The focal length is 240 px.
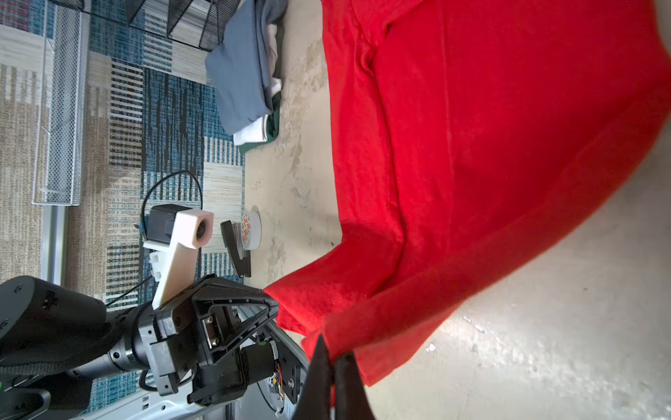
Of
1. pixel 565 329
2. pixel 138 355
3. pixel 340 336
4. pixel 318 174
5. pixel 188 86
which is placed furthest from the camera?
pixel 188 86

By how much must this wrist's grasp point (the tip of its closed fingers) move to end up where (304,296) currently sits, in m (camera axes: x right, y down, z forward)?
(-0.025, 0.029, 0.131)

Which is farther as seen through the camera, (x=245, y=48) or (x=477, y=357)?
(x=245, y=48)

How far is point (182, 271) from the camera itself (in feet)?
0.778

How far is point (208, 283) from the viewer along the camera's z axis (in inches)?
9.70

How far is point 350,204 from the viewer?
296mm

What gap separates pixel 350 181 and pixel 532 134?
17.8cm

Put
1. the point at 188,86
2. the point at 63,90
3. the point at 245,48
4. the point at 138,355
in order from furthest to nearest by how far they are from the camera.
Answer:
the point at 188,86
the point at 63,90
the point at 245,48
the point at 138,355

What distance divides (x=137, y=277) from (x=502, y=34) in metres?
0.806

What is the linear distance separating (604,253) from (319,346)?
0.166 meters

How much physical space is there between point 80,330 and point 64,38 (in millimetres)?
653

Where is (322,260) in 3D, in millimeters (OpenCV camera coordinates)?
(-10, 56, 270)

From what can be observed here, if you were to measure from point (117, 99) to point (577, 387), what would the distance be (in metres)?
0.879

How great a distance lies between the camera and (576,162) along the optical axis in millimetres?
137

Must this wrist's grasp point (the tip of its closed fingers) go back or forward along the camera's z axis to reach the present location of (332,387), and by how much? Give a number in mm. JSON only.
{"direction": "back", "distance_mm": 29}

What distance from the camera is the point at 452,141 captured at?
7.77 inches

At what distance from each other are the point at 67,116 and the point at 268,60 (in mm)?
462

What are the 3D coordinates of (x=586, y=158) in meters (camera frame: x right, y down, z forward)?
(0.145, -0.027, 0.134)

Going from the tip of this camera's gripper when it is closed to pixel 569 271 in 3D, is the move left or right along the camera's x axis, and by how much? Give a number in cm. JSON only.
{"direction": "right", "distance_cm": 14.5}

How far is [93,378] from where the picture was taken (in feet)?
0.755

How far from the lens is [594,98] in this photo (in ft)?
0.439

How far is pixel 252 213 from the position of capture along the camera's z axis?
1.943ft

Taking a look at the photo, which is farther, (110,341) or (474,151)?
(110,341)

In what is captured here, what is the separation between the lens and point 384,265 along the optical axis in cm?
23.8

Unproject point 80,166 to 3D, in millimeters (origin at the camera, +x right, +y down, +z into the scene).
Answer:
(-550, -86, 515)

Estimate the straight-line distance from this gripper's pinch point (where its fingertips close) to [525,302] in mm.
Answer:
148

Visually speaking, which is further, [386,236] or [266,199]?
[266,199]
